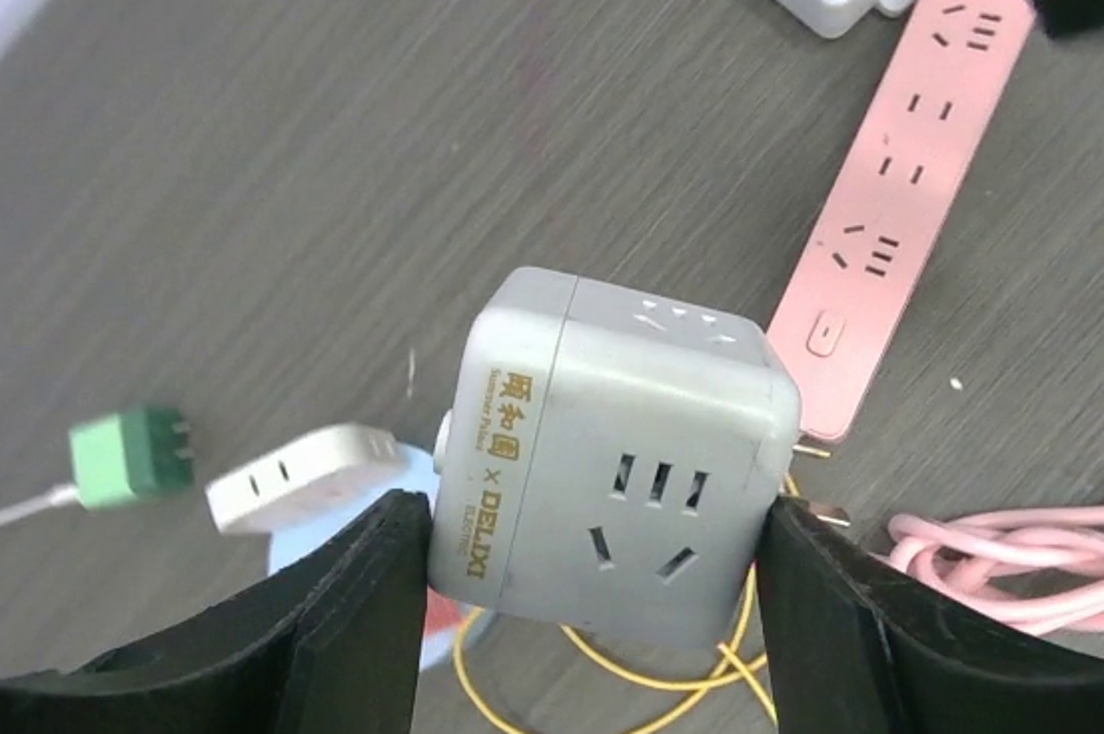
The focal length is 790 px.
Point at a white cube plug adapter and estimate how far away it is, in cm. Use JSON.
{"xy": [617, 439], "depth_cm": 12.8}
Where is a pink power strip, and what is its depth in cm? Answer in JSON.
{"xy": [959, 50], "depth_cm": 30.3}
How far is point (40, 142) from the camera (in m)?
0.433
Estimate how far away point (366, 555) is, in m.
0.107
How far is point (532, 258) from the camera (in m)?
0.362
